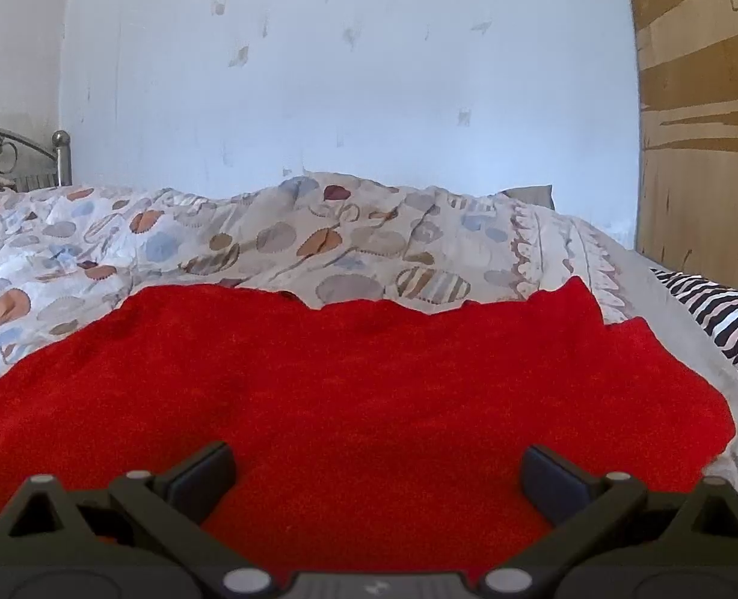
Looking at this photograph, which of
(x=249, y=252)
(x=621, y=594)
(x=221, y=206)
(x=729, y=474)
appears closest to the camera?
(x=621, y=594)

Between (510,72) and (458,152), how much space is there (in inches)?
13.16

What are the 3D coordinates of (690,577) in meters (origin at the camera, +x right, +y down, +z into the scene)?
(0.048, 0.039, 0.043)

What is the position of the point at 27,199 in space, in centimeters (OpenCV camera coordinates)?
(-77.6, -25.3, 78.3)

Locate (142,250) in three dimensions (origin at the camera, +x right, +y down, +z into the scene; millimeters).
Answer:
(-330, -78, 591)

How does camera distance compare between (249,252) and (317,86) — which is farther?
(317,86)

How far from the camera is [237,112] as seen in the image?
4.849 feet

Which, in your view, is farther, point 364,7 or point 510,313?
point 364,7

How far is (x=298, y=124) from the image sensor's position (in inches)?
57.35

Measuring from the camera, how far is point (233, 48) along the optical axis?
55.59 inches

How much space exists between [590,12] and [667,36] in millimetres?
340

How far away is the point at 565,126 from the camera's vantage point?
1296 mm

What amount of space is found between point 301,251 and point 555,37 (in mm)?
1273

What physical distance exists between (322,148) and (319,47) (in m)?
0.374

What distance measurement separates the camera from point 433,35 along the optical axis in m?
1.297

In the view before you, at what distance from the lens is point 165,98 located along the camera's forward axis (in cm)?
150.2

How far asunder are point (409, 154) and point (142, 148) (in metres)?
1.067

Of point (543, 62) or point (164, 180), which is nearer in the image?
point (543, 62)

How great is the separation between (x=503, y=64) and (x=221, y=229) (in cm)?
114.3

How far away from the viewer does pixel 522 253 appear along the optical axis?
53.6 cm

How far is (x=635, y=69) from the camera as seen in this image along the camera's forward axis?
117.8 centimetres

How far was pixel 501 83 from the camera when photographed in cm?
130.1

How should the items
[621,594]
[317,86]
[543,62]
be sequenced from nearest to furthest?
[621,594]
[543,62]
[317,86]
